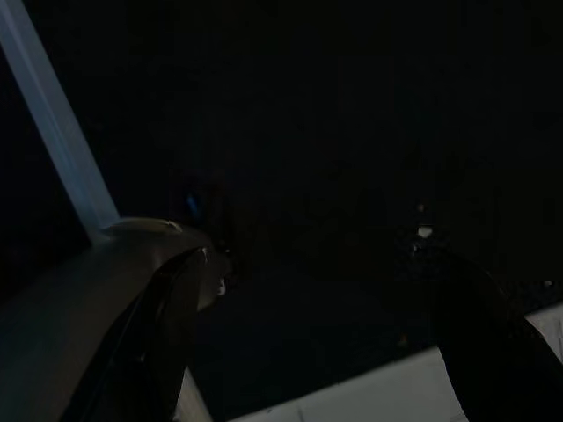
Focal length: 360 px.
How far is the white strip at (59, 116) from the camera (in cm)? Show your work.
True span ≈ 6.0 cm
Edge pixels: (37, 126), (72, 111)
Span in pixels = √((72 - 37)² + (126 - 111)²) = 38 px
Distance = focal length · true span / span in pixels = 360 · 6.0 / 38 = 56.8 cm
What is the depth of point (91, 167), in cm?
57.8
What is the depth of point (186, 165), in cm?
57.3
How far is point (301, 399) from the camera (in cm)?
70.9
